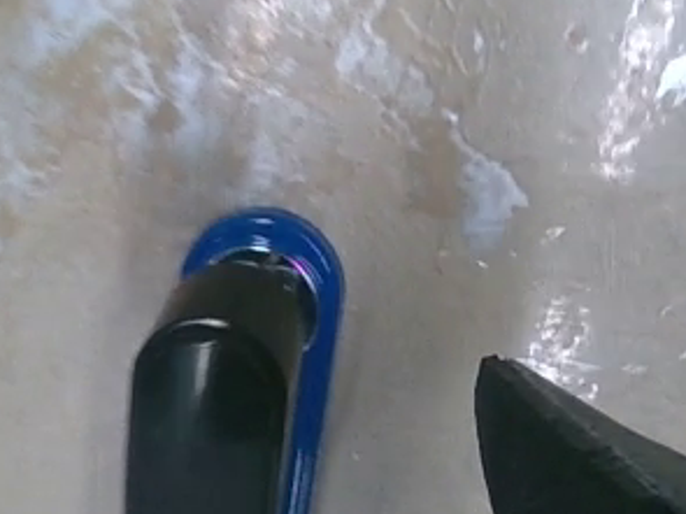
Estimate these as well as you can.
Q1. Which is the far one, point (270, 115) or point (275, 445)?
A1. point (270, 115)

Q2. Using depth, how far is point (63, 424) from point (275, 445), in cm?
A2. 8.6

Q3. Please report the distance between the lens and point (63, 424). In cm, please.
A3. 21.7

